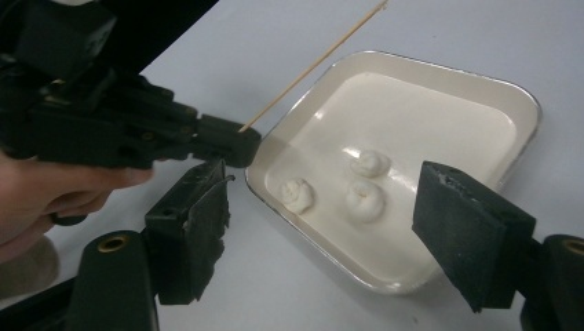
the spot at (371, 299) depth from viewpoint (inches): 6
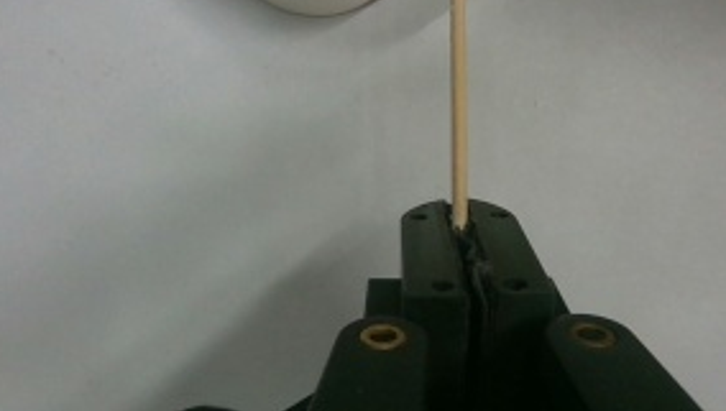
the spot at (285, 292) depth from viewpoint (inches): 5
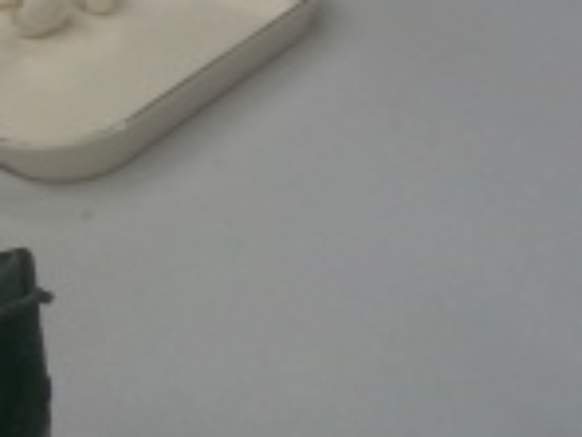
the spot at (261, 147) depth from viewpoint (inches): 11
